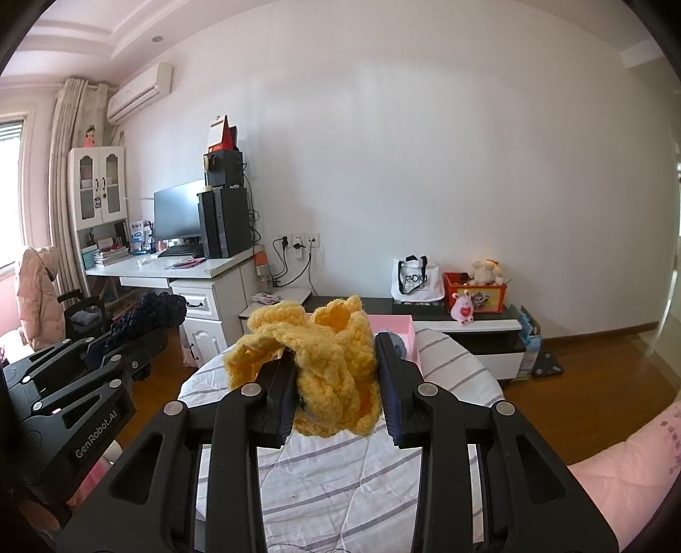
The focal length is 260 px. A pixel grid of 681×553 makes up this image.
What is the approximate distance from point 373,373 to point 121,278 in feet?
6.576

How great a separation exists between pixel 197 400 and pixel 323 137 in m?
1.462

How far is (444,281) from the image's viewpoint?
1446 mm

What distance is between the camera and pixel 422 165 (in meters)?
1.343

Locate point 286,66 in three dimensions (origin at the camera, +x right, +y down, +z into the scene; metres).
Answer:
(-0.335, -1.362, 1.297)

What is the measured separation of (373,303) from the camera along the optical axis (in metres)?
1.532

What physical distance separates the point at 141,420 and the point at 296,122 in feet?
6.888

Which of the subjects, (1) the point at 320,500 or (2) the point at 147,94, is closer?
(1) the point at 320,500

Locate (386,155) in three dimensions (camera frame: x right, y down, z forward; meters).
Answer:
(0.279, -0.679, 1.365)

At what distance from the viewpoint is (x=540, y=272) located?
4.453ft

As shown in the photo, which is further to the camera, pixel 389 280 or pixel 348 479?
pixel 389 280

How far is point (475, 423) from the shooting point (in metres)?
0.063

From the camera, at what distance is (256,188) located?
1.563m

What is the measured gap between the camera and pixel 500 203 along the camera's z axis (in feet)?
4.279

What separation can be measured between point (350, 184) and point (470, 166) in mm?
717

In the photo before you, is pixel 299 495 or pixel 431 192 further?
pixel 431 192

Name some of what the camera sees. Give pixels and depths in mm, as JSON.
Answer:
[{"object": "white striped cloth", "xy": [341, 477], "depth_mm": 256}, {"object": "low cabinet", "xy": [468, 328], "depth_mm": 1180}]

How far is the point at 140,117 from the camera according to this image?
5.234 ft
